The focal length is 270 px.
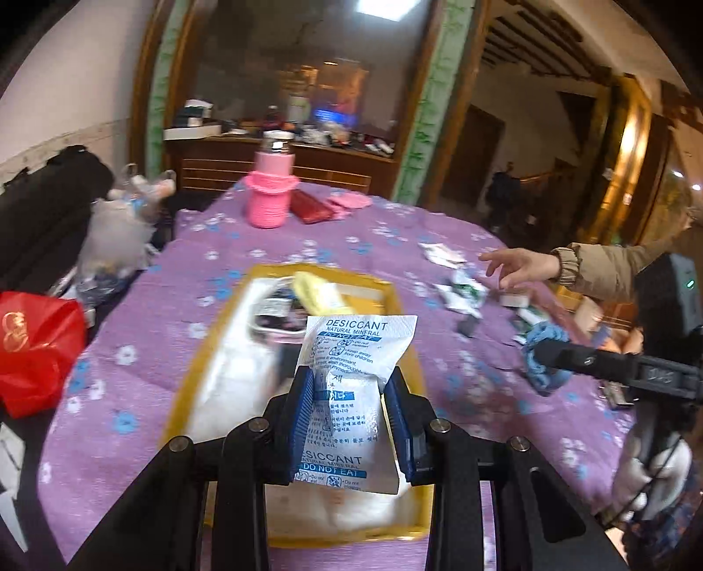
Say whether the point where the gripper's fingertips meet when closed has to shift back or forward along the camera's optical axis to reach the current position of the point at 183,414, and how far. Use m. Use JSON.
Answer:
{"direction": "forward", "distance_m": 0.026}

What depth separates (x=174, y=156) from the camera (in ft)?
3.344

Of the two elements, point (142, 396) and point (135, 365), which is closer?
point (142, 396)

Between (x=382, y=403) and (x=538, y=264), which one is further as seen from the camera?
(x=538, y=264)

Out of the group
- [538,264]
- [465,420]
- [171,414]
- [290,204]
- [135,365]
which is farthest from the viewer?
[290,204]

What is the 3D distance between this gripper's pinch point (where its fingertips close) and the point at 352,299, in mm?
200

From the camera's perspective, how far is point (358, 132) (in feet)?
3.969

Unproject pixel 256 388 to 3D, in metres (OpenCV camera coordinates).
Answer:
(-0.074, 0.069, 0.205)

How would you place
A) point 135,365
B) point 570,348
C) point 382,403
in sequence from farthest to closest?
point 135,365 > point 570,348 > point 382,403

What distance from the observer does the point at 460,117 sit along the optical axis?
1.064 metres

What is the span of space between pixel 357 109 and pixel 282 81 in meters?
0.427

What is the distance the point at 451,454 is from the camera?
0.202 feet

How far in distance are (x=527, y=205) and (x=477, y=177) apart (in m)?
1.823

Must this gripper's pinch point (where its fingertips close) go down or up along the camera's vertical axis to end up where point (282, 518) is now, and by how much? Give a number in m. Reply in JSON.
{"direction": "down", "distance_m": 0.107}

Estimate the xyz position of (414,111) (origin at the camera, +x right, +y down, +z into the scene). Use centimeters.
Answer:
(33.2, -93.8, 104.8)

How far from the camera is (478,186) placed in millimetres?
4334

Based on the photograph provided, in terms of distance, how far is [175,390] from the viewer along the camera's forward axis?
19.8 cm

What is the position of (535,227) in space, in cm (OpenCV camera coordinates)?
(245.6, -99.1, 278.5)

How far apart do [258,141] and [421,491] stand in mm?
1333

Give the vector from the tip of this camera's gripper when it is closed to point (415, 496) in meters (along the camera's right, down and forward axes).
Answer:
(0.049, 0.102, 0.020)

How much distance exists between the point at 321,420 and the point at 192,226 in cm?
43.9

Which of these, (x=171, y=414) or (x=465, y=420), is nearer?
(x=171, y=414)

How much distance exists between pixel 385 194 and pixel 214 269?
1.162 metres

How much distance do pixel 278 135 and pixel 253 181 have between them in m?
0.093

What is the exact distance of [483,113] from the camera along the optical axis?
3461 millimetres

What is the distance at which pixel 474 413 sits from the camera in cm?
25.2

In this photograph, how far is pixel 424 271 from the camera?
1.593 ft
